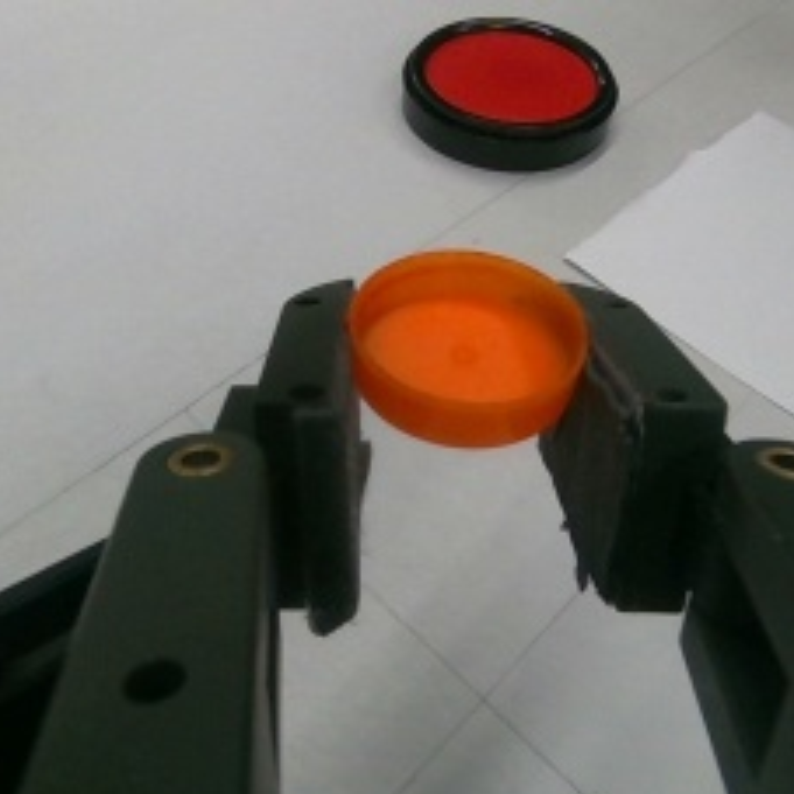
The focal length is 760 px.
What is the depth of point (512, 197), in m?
0.227
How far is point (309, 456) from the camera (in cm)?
8.1
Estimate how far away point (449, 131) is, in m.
0.229
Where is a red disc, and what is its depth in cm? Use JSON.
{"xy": [501, 75], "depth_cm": 24.4}
